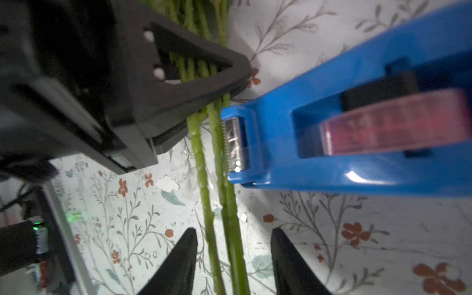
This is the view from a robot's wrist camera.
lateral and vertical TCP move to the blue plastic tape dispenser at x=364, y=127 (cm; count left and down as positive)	[-4.1, -6.9]
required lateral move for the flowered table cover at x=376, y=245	right
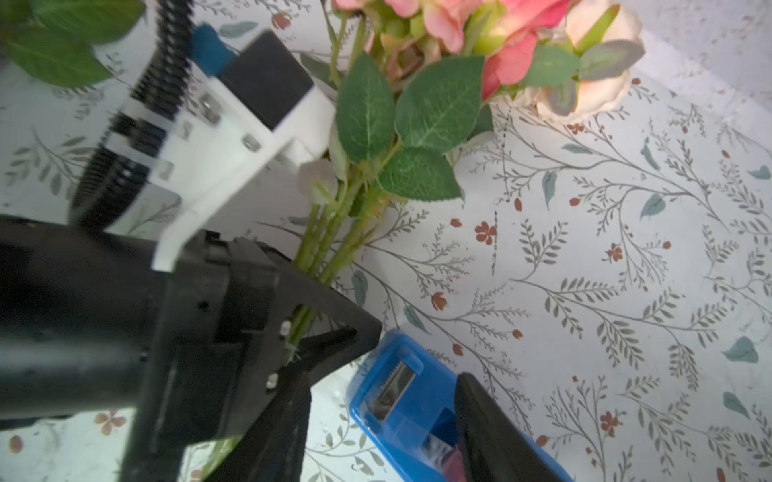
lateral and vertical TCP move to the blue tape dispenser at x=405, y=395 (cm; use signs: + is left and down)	[-1.1, 4.5]
